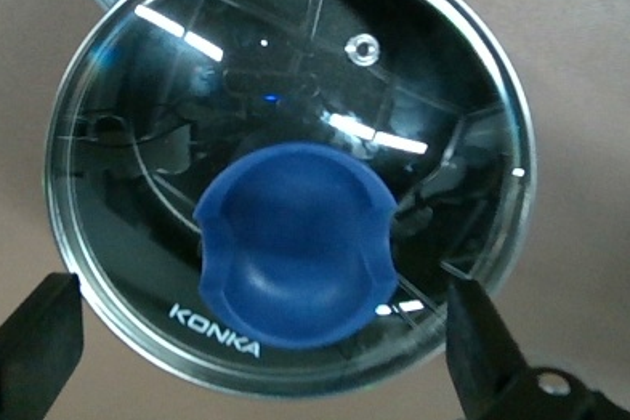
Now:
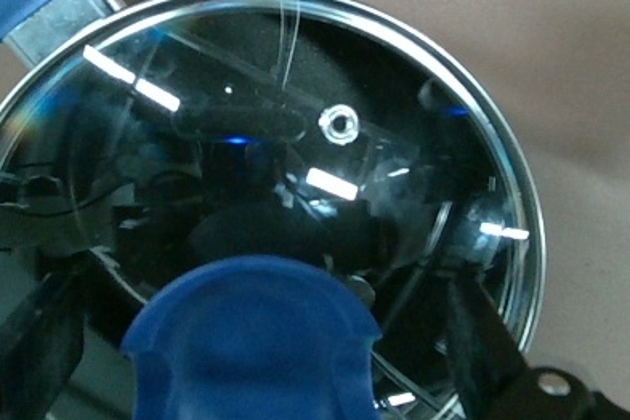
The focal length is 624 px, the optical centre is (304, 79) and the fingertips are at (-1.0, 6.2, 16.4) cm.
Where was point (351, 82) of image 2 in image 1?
[372, 20]
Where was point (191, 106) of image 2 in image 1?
[233, 56]
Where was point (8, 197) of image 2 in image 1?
[81, 133]
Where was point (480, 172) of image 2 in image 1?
[481, 96]
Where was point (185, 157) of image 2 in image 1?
[230, 104]
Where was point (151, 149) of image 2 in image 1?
[200, 95]
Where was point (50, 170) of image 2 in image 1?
[113, 112]
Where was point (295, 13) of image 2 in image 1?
out of view
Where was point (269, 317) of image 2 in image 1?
[309, 194]
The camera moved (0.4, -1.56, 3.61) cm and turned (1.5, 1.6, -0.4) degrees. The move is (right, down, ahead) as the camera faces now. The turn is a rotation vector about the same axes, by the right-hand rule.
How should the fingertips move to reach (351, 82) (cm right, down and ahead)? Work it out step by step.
Match in image 1: (372, 20)
Lens distortion: small
With the camera's turn undone = (372, 20) rotated by (-1.5, -1.6, 0.4) degrees = (355, 37)
Parallax in y = 37 - 82 = -45 px
Pixels from centre = 37 - 79 = -42 px
Depth = (focal length * move down - pixels from centre * move ahead) / parallax = (624 * (-1.56) - (-42) * 3.61) / (-45) = (-973.44 - (-151.62)) / (-45) = -821.82 / (-45) = 18.3 cm
Right of the camera = (x - centre x) * depth / focal length = (351 - 304) * 18.3 / 624 = 1.4 cm
Down from the camera = (y - centre y) * depth / focal length = (82 - 79) * 18.3 / 624 = 0.1 cm
Offset = (right, down, depth) - fingertips = (1.4, 0.1, 18.3) - (-1.0, 6.2, 16.4) = (2.4, -6.1, 1.9) cm
Is that point where the fingertips would close? no
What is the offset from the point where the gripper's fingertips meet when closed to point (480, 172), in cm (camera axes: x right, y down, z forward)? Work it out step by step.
Match in image 1: (481, 96)
Lens distortion: small
With the camera's turn undone = (481, 96) rotated by (-1.5, -1.6, 0.4) degrees = (462, 113)
Parallax in y = 113 - 172 = -59 px
Pixels from centre = 113 - 79 = 34 px
Depth = (focal length * move down - pixels from centre * move ahead) / parallax = (624 * (-1.56) - 34 * 3.61) / (-59) = (-973.44 - 122.74) / (-59) = -1096.18 / (-59) = 18.6 cm
Right of the camera = (x - centre x) * depth / focal length = (480 - 304) * 18.6 / 624 = 5.2 cm
Down from the camera = (y - centre y) * depth / focal length = (172 - 79) * 18.6 / 624 = 2.8 cm
Offset = (right, down, depth) - fingertips = (5.2, 2.8, 18.6) - (-1.0, 6.2, 16.4) = (6.2, -3.4, 2.2) cm
Is that point where the fingertips would close? no
